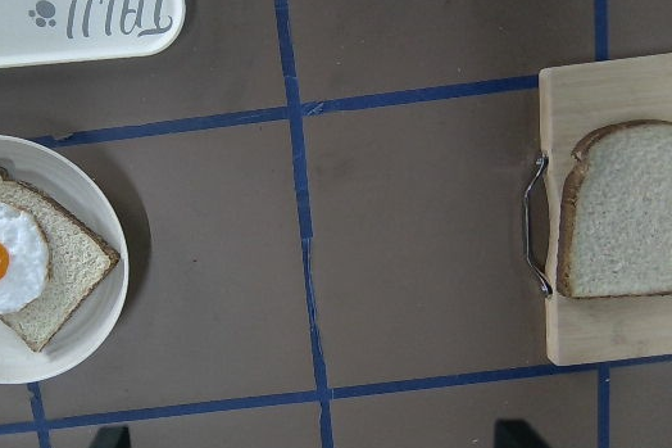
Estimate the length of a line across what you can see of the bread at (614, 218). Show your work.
Actual size ≈ 13.1 cm
Opposite edges: (614, 125), (614, 295)
Size in the image = 295 - 125 = 170 px
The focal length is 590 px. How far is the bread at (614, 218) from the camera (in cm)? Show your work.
Distance from the camera = focal length · actual size / size in the image = 590 · 13.1 / 170 = 45.5 cm
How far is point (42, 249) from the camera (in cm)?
45.6
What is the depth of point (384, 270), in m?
0.48
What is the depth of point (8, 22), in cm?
44.8
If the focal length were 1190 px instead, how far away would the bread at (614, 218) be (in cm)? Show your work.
Distance from the camera = focal length · actual size / size in the image = 1190 · 13.1 / 170 = 91.7 cm
